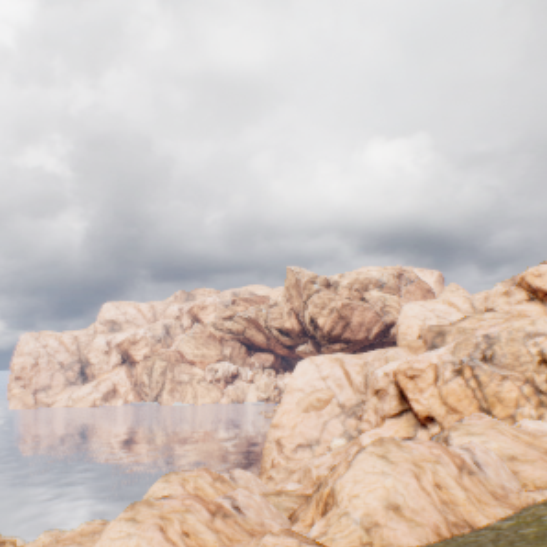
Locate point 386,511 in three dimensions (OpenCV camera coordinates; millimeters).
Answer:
(6072, 13716, 34277)

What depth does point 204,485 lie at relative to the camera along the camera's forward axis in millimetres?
58414

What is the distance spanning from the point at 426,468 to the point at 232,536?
41.6ft

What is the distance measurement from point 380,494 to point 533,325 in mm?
49287

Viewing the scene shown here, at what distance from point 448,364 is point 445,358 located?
106 cm

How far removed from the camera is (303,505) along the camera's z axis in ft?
147

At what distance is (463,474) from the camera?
39.6 m

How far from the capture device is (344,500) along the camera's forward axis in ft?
117

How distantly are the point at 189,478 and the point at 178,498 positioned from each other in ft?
73.3

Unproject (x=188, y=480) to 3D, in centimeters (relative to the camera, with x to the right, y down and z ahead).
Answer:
(-901, 2126, 5814)

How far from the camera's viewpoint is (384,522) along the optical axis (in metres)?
33.8

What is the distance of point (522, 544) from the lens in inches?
1050

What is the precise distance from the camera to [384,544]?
107 feet

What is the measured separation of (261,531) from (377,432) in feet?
153

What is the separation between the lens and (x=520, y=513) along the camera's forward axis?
122ft

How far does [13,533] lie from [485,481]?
2249 inches

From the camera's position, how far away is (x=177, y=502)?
36.4 metres

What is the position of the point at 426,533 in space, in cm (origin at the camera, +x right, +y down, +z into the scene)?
(808, 1451, 3352)
